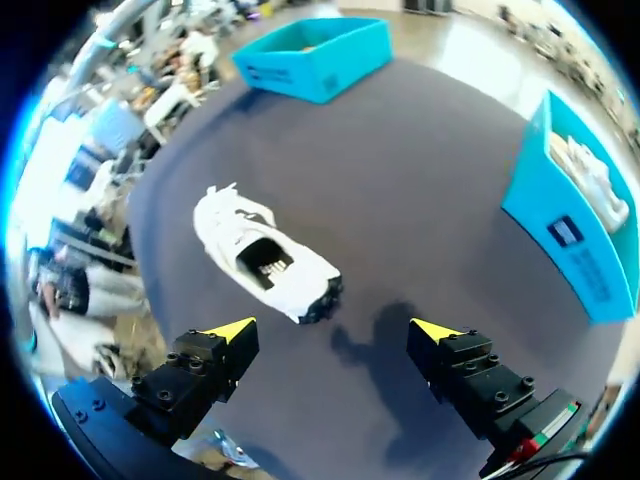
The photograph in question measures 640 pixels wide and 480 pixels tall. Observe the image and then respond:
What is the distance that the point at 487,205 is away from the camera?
0.876 feet

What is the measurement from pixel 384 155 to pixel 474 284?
249 millimetres

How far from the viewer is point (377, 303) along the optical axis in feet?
0.881

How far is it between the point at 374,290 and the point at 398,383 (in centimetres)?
13.7

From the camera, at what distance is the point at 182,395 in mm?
39

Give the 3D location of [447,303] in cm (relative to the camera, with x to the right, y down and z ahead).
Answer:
(15.3, 7.8, 24.7)

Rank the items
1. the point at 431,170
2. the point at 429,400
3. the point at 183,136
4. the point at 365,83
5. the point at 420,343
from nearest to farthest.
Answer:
the point at 420,343
the point at 429,400
the point at 431,170
the point at 365,83
the point at 183,136

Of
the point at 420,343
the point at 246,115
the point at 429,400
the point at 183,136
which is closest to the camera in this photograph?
the point at 420,343

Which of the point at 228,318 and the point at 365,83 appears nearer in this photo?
the point at 228,318

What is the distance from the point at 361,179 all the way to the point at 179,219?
42.0cm

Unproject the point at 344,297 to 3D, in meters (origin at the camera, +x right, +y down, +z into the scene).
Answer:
(0.014, 0.070, 0.281)

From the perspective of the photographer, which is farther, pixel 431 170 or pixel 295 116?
pixel 295 116

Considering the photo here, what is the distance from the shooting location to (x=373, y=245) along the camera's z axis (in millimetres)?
291

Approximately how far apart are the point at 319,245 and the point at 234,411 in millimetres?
339

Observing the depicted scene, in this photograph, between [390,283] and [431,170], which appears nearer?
[390,283]

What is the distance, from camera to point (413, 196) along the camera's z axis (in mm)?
297

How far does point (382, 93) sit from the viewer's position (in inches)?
14.66

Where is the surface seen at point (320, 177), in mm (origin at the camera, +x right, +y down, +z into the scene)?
(-22, -114, 340)

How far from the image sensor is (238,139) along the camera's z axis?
42.3 centimetres

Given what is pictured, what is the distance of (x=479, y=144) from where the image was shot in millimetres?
295

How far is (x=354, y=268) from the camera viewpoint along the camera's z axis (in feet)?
0.945

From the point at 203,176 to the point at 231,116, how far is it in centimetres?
21.1

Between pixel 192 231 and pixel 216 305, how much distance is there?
17.7 cm
